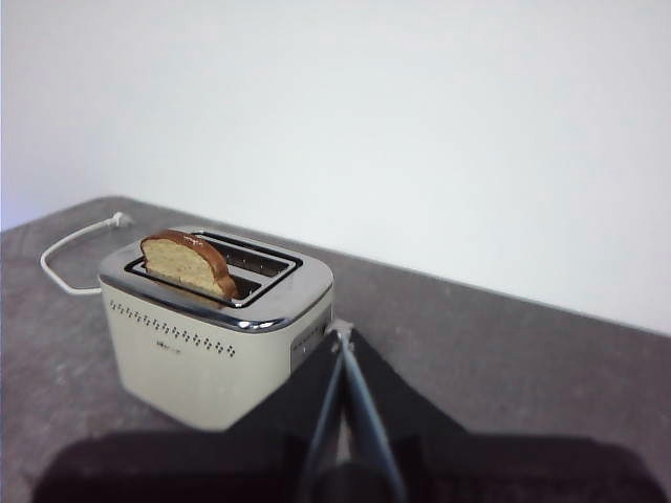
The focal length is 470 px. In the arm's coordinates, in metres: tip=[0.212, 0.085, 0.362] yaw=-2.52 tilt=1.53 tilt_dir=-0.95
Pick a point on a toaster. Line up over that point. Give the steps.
Toaster: at (215, 320)
Where the gripper would land: below the image
Error right in the image ≈ -0.104 m
Error up in the image ≈ 0.277 m
Image right, in the arm's axes = (cos(yaw), sin(yaw)) = (cos(-2.52), sin(-2.52)) = (-0.813, -0.582)
Image up, in the arm's axes = (-sin(yaw), cos(yaw)) = (0.582, -0.813)
Move = error right × image right + error up × image up = -0.104 × (-0.813, -0.582) + 0.277 × (0.582, -0.813) = (0.246, -0.165) m
Goal = tip + move = (0.212, 0.085) + (0.246, -0.165) = (0.458, -0.080) m
Length of the move = √(0.246² + (-0.165)²) = 0.296 m
Lined up before the move (within 0.02 m)? 0.296 ≥ 0.02, so no
